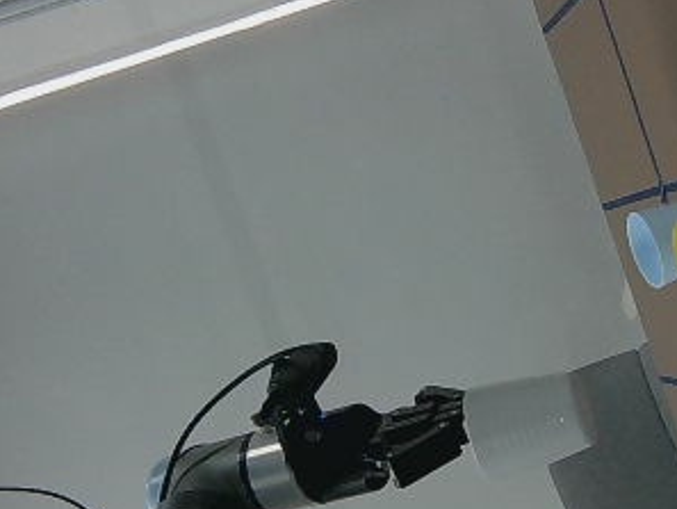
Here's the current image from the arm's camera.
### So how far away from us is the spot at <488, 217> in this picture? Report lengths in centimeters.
259.5cm.

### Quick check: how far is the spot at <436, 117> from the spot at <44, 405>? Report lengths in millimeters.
1160mm.

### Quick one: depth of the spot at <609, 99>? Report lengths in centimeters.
120.6cm.

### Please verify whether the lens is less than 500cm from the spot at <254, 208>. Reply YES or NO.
YES.

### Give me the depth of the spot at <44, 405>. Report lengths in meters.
2.569m.

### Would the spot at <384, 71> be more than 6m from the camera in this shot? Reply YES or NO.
NO.

